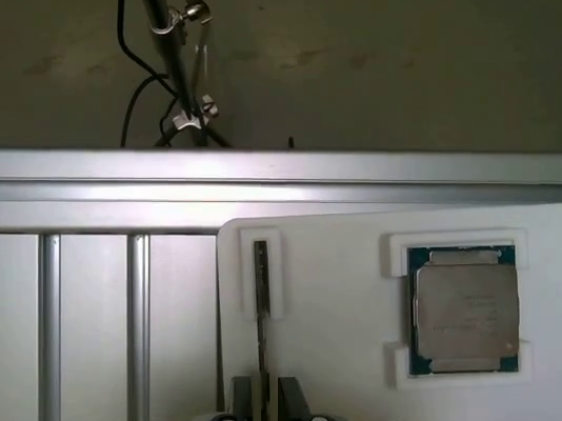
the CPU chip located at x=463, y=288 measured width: 4 cm
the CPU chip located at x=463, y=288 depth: 17 cm
